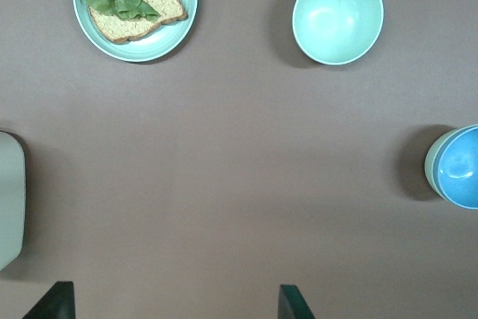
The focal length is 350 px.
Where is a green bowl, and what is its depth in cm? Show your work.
Position in the image: (337, 9)
Opposite edges: (292, 17), (383, 17)
Size in pixels = 383 - 292 = 91 px
Actual size ≈ 13.6 cm
Distance from the camera = focal length × actual size / size in pixels = 350 × 13.6 / 91 = 52.3 cm
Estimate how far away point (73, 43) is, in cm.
58.9
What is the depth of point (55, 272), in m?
0.676
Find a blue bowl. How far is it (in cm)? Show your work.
Position in the image: (453, 164)
Opposite edges: (453, 130), (453, 203)
Size in pixels = 203 - 130 = 73 px
Actual size ≈ 11.7 cm
Distance from the camera = focal length × actual size / size in pixels = 350 × 11.7 / 73 = 56.1 cm
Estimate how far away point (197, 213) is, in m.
0.641
